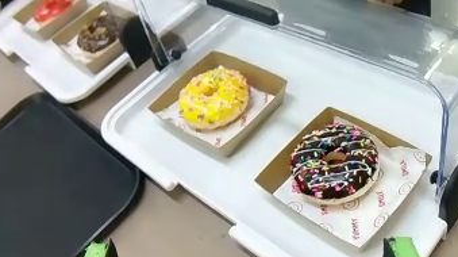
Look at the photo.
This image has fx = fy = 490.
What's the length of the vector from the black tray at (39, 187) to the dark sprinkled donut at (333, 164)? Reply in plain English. 16.0 in or so.
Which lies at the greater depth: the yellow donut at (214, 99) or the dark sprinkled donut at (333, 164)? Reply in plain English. I'd go with the yellow donut.
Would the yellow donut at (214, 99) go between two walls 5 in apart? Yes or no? yes
